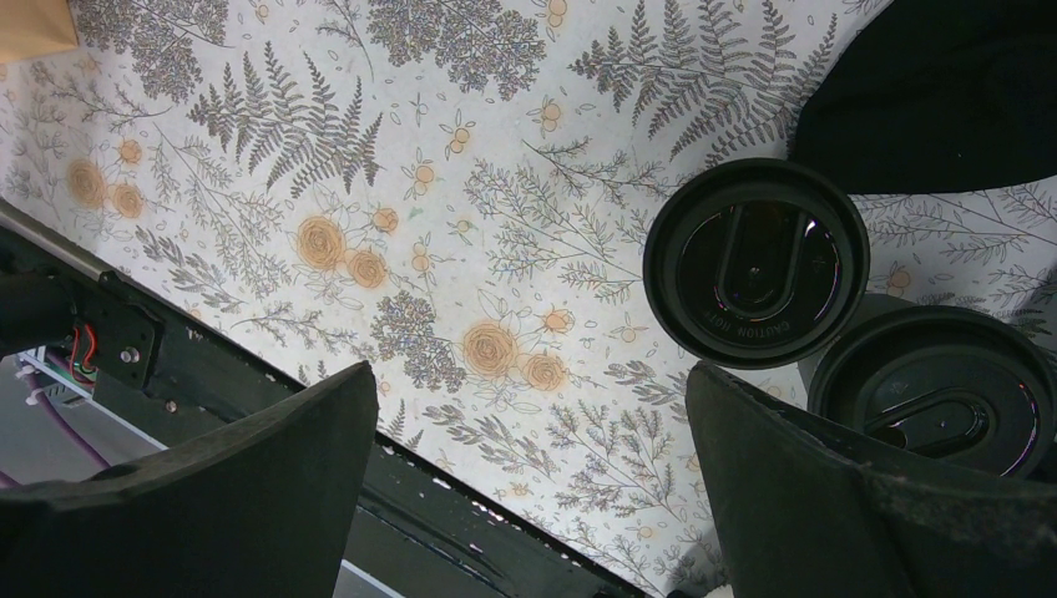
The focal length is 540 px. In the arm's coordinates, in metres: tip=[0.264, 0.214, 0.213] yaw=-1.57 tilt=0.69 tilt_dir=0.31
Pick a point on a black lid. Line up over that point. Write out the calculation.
Black lid: pixel (758, 248)
Going straight down, the gripper lands at: (614, 261)
Error right in the image ≈ 0.069 m
Error up in the image ≈ 0.025 m
Image right, in the arm's axes = (cos(yaw), sin(yaw)) = (cos(-1.57), sin(-1.57)) = (0.001, -1.000)
Image up, in the arm's axes = (-sin(yaw), cos(yaw)) = (1.000, 0.001)
Move = error right * image right + error up * image up = 0.069 * (0.001, -1.000) + 0.025 * (1.000, 0.001) = (0.025, -0.069) m
New position = tip + move = (0.264, 0.214) + (0.025, -0.069) = (0.289, 0.145) m
Distance to move = sqrt(0.025^2 + (-0.069)^2) = 0.073 m
Already lined up (within 0.02 m)? 0.073 >= 0.02, so no
